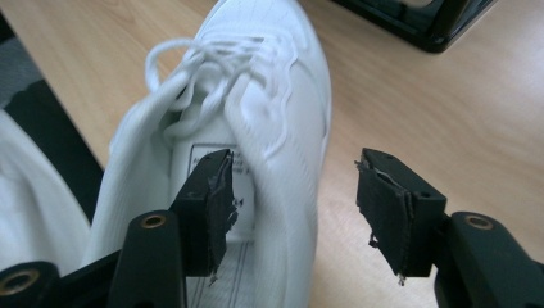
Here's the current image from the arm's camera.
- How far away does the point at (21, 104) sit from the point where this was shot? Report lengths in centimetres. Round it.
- around 39 centimetres
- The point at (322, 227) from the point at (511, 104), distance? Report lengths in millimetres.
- around 175 millimetres
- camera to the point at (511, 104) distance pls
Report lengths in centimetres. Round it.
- around 21 centimetres
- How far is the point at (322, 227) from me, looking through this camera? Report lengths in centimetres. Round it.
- around 18 centimetres
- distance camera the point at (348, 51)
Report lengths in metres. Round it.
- around 0.25 metres
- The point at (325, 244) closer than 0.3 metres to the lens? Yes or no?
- yes
